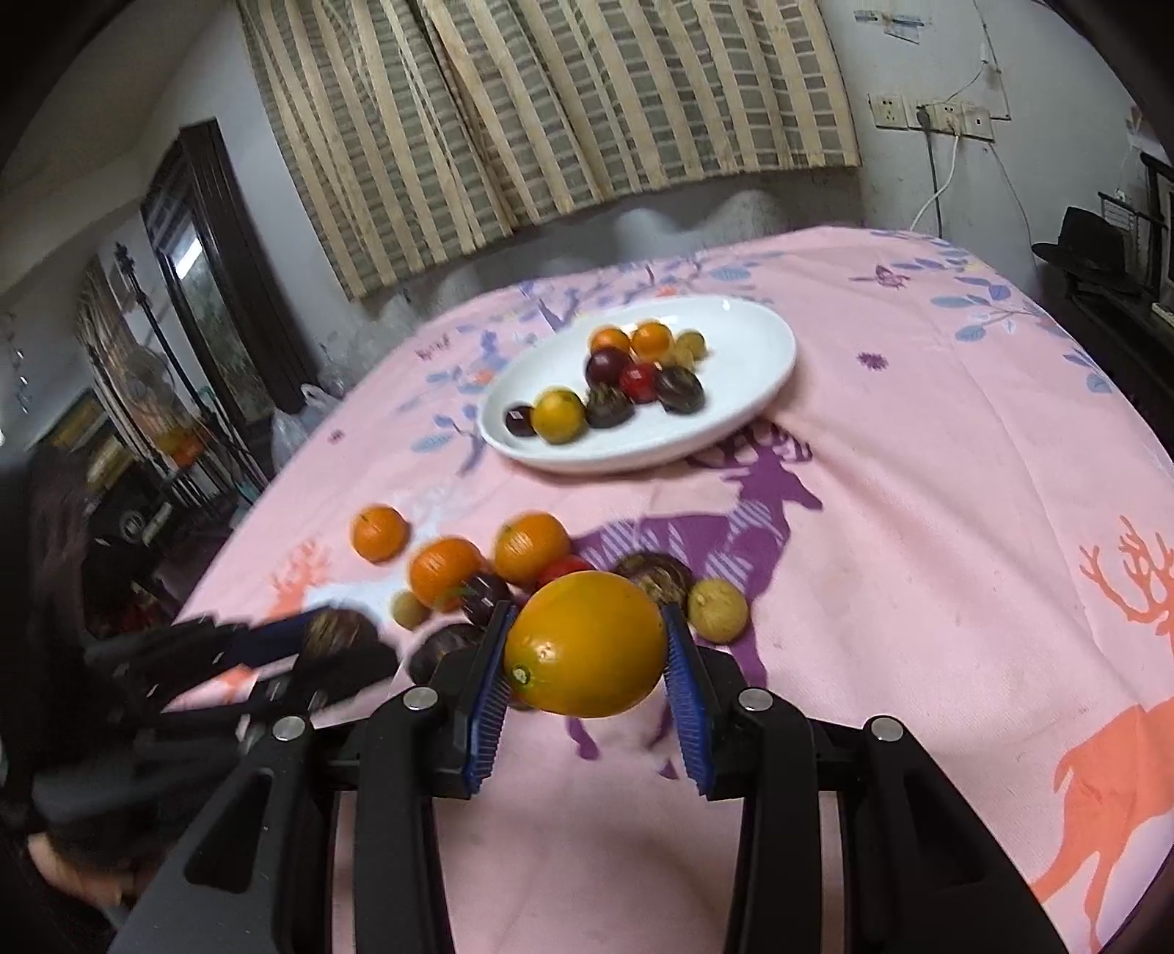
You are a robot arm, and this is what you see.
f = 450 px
How wide does the hand have to open to take the smooth yellow-orange fruit at (588, 641)?
=> About 3.7 cm.
How wide does the hand have to open to take the yellow fruit at (560, 415)?
=> About 3.8 cm.
From this vantage point, how far off is the smooth yellow-orange fruit at (588, 641)?
=> About 9.2 cm.
